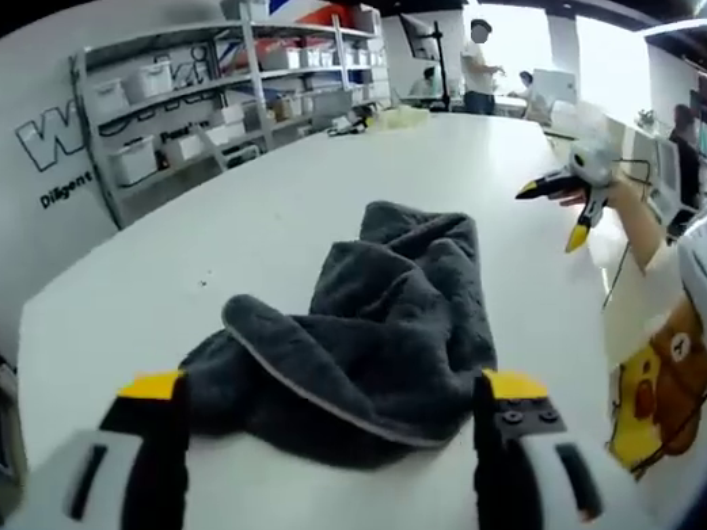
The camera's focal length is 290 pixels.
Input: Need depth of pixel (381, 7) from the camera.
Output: about 3.972 metres
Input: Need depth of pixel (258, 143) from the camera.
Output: about 2.581 metres
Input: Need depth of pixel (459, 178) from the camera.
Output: about 0.680 metres
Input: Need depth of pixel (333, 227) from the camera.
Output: about 0.545 metres
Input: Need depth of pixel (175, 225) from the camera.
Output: about 0.667 metres
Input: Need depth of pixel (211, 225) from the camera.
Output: about 0.628 metres
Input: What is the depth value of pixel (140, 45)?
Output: about 1.300 metres
